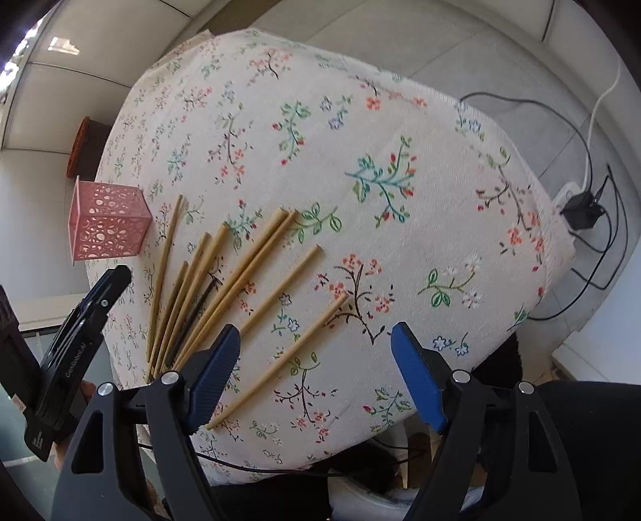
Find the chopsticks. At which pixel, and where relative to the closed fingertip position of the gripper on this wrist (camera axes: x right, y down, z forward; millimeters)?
(234, 278), offset (-66, -26, 58)

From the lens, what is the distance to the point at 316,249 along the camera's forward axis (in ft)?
0.520

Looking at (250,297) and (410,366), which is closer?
(410,366)

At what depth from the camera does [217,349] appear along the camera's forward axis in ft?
0.295

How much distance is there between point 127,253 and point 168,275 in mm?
93

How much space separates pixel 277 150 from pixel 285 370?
165mm

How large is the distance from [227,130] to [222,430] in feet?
1.015

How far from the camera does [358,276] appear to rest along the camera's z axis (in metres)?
0.148

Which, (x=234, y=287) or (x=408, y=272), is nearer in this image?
(x=408, y=272)

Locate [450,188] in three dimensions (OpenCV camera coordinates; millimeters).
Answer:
(76, -43, 121)

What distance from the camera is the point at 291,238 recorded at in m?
0.166

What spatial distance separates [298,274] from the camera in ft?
0.543

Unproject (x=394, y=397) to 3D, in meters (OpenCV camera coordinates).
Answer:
(0.052, 0.088, 0.142)

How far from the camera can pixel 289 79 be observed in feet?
0.525

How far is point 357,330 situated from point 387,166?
0.103m

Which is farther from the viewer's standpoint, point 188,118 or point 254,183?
point 188,118

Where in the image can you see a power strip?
[567,192]

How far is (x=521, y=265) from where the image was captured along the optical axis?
0.105m

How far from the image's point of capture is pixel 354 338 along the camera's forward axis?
0.496 ft
